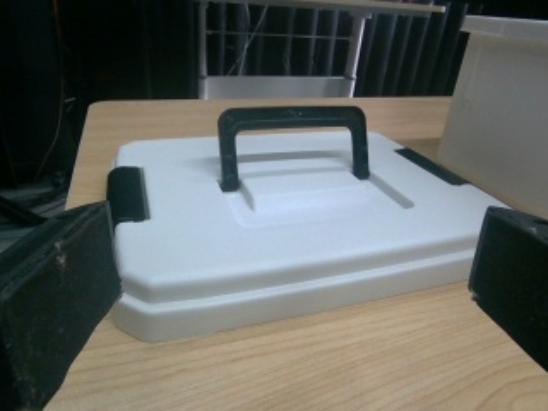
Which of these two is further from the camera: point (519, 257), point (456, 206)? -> Point (456, 206).
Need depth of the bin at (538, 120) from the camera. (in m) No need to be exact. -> 0.27 m.
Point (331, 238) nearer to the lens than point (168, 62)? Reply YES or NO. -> YES.
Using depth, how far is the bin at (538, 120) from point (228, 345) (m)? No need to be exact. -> 0.26 m.
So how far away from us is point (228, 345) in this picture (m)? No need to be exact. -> 0.16 m.
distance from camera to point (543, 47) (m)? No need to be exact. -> 0.26 m.
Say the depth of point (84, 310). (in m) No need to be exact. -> 0.08 m.
